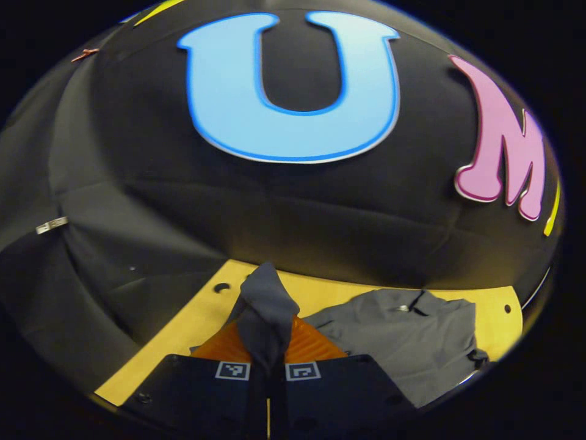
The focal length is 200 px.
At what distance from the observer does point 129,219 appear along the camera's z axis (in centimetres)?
38.3

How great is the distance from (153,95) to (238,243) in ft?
1.34

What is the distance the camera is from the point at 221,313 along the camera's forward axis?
1.130 ft

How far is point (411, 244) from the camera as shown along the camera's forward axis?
30.3 centimetres

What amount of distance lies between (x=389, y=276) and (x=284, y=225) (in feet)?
0.87

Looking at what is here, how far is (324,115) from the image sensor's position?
0.21 metres

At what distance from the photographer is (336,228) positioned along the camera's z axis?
322mm

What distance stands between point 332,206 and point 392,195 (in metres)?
0.09

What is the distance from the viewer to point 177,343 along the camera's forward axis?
245mm

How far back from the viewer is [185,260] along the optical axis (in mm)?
469

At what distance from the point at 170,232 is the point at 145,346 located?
0.33 meters

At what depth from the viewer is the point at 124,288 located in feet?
1.26

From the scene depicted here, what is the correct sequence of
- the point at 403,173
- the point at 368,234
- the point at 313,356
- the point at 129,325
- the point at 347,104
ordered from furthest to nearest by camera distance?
1. the point at 129,325
2. the point at 368,234
3. the point at 403,173
4. the point at 347,104
5. the point at 313,356

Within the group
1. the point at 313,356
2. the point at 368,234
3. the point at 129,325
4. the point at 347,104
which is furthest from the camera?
the point at 129,325

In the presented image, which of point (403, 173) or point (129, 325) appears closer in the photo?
point (403, 173)

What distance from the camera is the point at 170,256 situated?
450 mm

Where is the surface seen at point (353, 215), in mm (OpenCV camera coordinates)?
(95, -8, 295)

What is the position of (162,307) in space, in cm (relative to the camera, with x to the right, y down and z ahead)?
(-39.9, 31.0, 45.2)

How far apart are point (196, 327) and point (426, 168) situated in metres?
0.50

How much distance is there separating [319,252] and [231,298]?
228 mm

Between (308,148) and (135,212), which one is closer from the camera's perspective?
(308,148)

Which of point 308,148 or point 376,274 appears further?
point 376,274

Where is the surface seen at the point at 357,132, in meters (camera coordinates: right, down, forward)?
(0.084, -0.124, 0.215)
